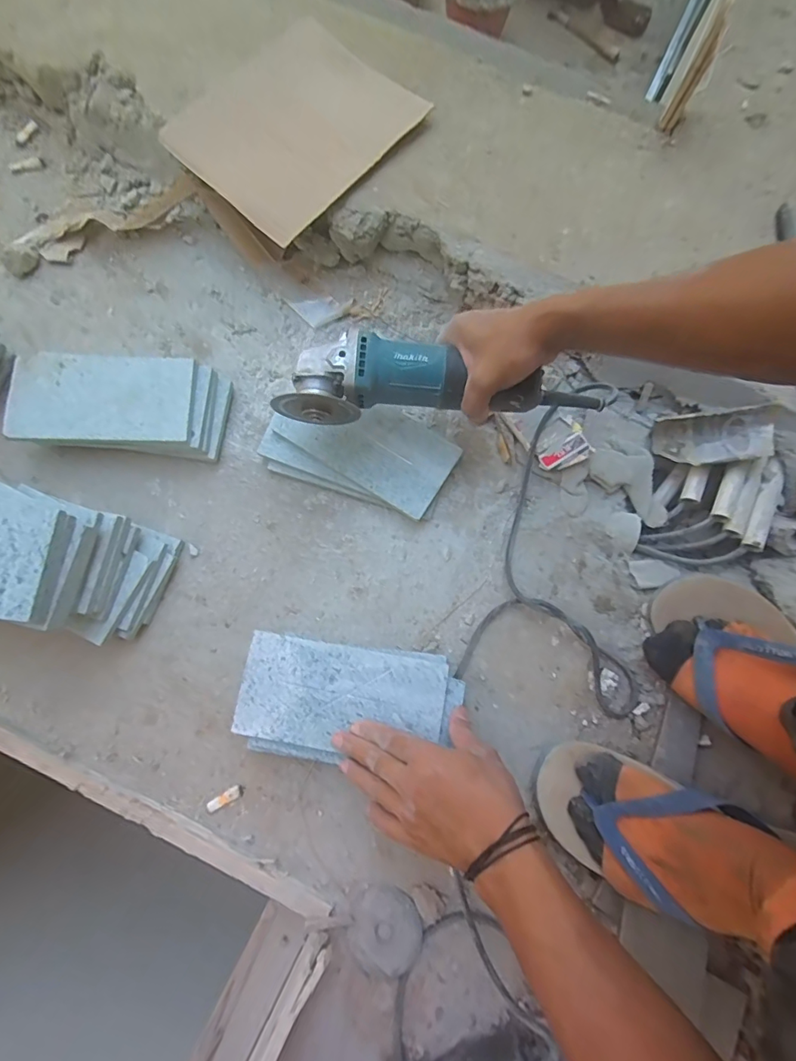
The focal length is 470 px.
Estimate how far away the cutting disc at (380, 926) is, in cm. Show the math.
Edges: (387, 885), (387, 977)
True size ~ 9.1 cm
Apparent size = 977 - 885 = 92 px
Depth = focal length * true size / apparent size = 470 * 9.1 / 92 = 46.5 cm
